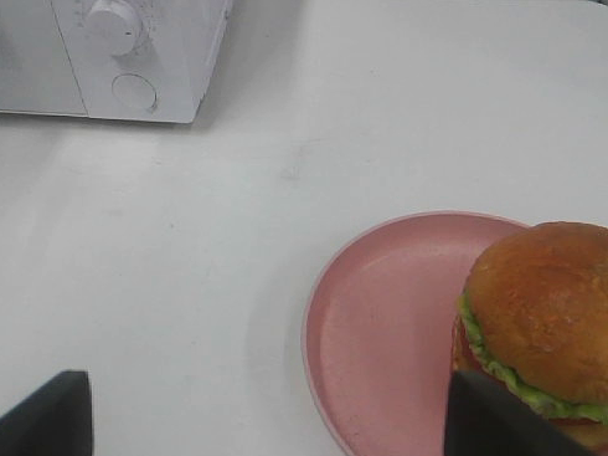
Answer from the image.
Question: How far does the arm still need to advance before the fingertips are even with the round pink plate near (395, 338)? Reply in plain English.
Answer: The round pink plate near (395, 338) lies ahead of the gripper tips, along the gripper axis, by 9.4 inches.

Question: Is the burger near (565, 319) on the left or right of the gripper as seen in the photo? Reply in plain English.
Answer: Measured against the claw, the burger near (565, 319) lies right.

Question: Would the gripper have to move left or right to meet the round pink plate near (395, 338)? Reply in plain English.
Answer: To reach the round pink plate near (395, 338), the hand has to go right.

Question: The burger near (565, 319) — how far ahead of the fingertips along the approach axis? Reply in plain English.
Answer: The axial distance from the jaws to the burger near (565, 319) is 5.9 inches.

